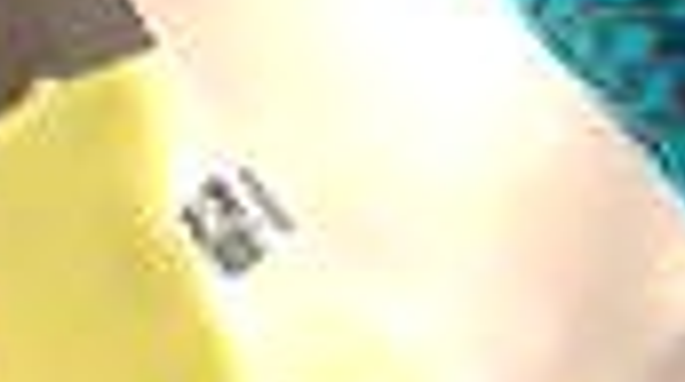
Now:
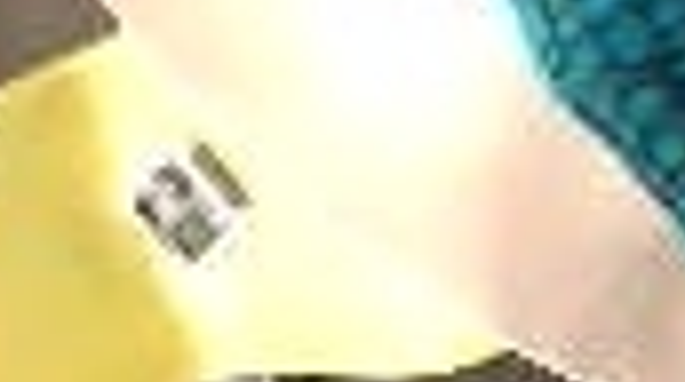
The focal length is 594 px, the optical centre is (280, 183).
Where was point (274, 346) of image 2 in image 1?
[307, 369]
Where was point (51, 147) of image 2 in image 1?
[102, 151]
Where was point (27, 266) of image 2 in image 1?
[66, 270]
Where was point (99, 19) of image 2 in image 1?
[157, 17]
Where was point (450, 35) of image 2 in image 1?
[530, 126]
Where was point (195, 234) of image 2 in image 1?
[237, 252]
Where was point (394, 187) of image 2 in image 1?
[452, 276]
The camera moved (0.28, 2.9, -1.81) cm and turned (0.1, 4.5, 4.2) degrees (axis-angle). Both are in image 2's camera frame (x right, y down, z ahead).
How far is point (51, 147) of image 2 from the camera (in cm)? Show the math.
In image 1: (102, 151)
Lens distortion: too large to triangulate
Depth by eye ≈ 76.0 cm
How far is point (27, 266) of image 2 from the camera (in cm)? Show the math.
In image 1: (66, 270)
Lens distortion: too large to triangulate
Depth by eye ≈ 74.2 cm
